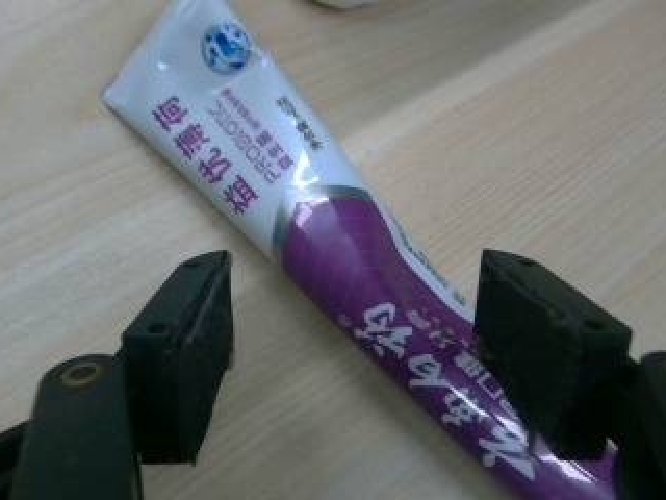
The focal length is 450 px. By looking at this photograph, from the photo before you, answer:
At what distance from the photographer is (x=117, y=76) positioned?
0.425 feet

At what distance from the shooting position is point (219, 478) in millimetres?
112

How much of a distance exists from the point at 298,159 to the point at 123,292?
0.058 meters

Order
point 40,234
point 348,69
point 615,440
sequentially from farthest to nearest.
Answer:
point 348,69 → point 40,234 → point 615,440

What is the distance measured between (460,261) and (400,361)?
0.046 meters

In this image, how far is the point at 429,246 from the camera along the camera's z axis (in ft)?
0.464

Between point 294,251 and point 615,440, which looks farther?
point 294,251

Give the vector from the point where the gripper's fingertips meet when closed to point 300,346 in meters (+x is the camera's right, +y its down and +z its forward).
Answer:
(-0.015, 0.019, 0.011)

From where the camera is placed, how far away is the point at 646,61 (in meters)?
0.185

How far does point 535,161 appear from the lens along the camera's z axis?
0.523ft

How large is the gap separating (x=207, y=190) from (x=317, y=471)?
8.1cm

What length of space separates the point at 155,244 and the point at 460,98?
4.42 inches

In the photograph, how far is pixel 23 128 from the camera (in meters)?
0.121

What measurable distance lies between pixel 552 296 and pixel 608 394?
17mm

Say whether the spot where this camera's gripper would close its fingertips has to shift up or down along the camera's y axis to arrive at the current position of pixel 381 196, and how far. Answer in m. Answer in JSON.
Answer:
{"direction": "up", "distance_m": 0.024}

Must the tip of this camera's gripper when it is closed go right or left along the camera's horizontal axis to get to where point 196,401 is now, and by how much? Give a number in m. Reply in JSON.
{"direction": "left", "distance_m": 0.029}

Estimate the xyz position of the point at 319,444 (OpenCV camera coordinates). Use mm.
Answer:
(-4, 52, 120)

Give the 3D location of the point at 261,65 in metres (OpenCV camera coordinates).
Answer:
(-0.020, -0.050, 0.123)

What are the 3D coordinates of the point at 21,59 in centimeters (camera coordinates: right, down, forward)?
(-8.9, -5.5, 12.6)

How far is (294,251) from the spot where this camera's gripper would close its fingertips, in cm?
1.8

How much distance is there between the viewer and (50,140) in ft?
0.401

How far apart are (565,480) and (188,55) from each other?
0.458 feet

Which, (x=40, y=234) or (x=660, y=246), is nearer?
(x=40, y=234)

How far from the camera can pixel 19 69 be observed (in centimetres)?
12.5

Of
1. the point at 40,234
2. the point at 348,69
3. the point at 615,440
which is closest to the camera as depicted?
the point at 615,440

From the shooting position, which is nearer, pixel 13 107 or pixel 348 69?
pixel 13 107

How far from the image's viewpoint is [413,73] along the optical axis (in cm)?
15.6
